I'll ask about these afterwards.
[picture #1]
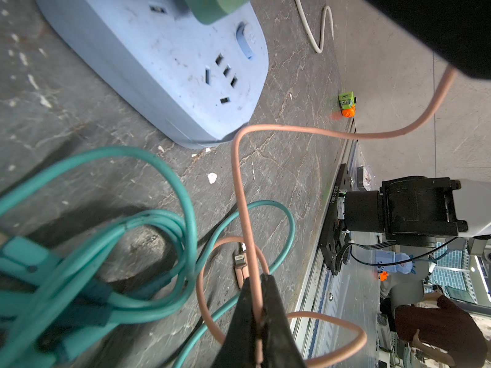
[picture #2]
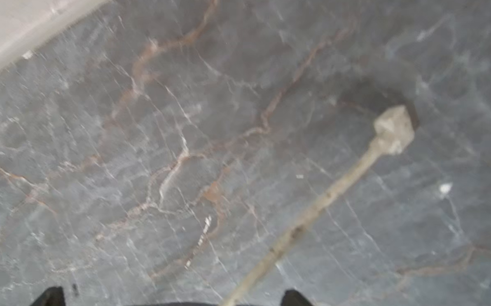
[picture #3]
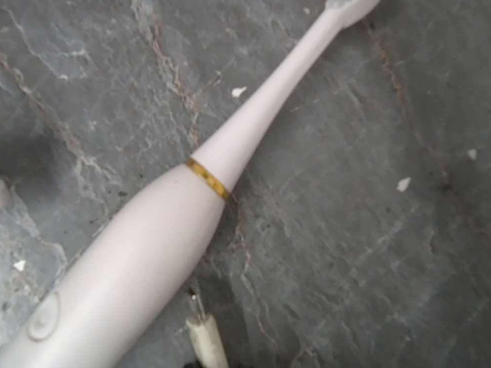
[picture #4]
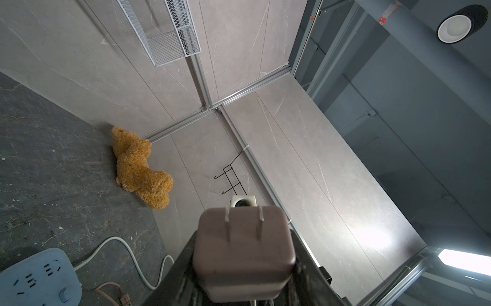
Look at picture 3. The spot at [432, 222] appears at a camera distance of 0.106m.
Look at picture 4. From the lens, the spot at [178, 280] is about 0.068m away.
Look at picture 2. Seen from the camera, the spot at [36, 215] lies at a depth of 0.181m.
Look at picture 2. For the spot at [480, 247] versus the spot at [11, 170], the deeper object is the spot at [11, 170].
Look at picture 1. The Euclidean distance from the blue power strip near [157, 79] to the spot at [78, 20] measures 0.026m.
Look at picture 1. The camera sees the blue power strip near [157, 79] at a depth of 0.077m.
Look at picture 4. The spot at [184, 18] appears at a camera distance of 0.468m.
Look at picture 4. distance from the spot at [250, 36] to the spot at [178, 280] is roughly 0.762m
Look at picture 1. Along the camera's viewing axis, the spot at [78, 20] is 0.068m out.
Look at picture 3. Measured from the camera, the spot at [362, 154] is 0.104m away.
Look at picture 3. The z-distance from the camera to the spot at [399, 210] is 0.105m.
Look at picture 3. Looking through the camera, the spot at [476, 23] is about 0.112m away.
